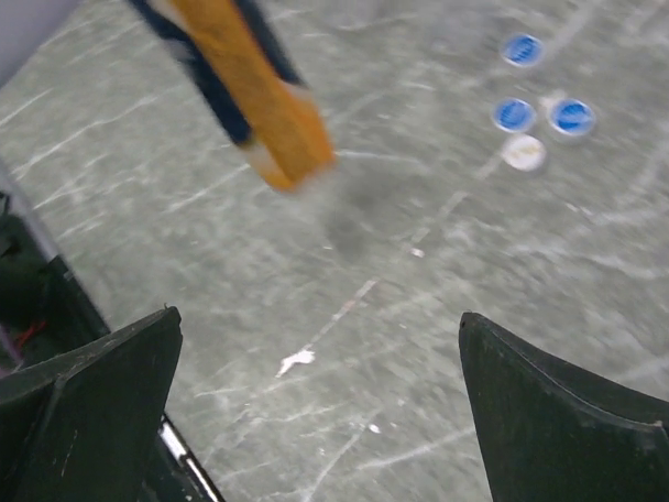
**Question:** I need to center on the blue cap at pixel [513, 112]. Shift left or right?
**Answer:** Right.

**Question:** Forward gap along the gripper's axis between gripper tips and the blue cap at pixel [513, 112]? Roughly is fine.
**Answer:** Roughly 26 centimetres.

